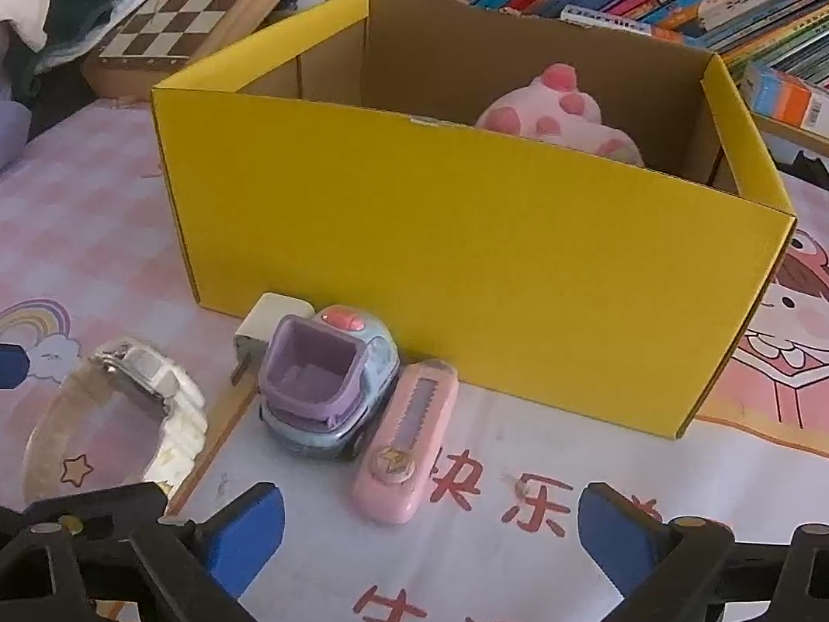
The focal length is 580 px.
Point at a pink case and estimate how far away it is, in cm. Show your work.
Location: (408, 459)
Opposite edges: (374, 431), (438, 450)
Size in pixels = √((438 - 374)² + (450 - 431)²) = 67 px
Physical size ≈ 2.5 cm
Depth = focal length × physical size / size in pixels = 580 × 2.5 / 67 = 21.6 cm
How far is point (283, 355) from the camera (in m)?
0.21
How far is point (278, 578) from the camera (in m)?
0.19
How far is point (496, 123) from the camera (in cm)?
30.4
